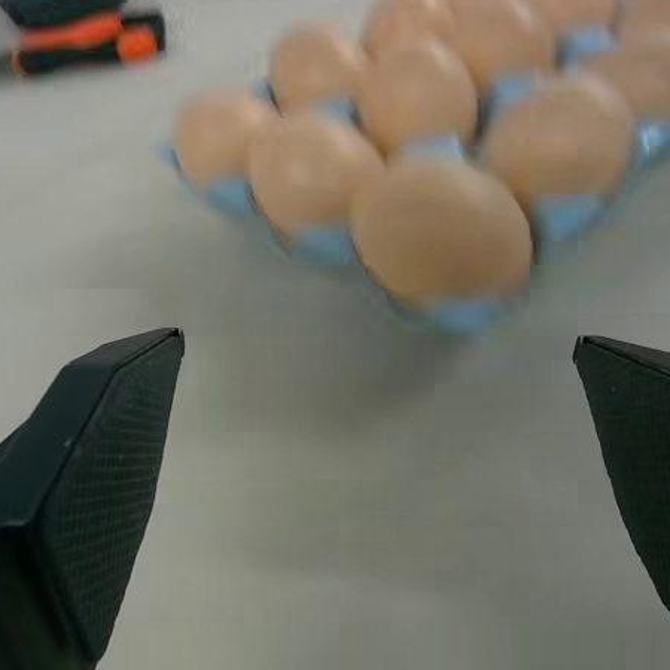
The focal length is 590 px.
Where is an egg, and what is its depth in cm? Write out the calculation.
Location: (444, 231)
Edges: (354, 240), (524, 218)
Span in the image = √((524 − 354)² + (240 − 218)²) = 171 px
True span ≈ 4.4 cm
Depth = focal length × true span / span in the image = 590 × 4.4 / 171 = 15.2 cm
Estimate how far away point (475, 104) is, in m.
0.189
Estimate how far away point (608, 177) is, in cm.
16.1
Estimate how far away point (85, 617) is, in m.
0.064
